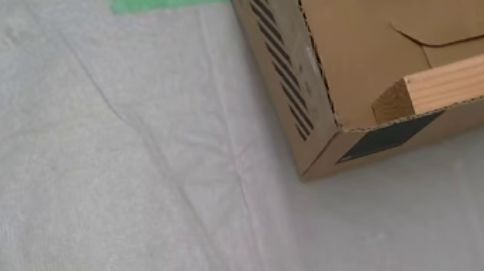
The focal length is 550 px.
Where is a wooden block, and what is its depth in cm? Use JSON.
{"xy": [432, 90], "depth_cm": 33.7}
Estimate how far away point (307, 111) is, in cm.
31.0
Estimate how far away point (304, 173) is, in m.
0.357
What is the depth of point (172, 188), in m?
0.354
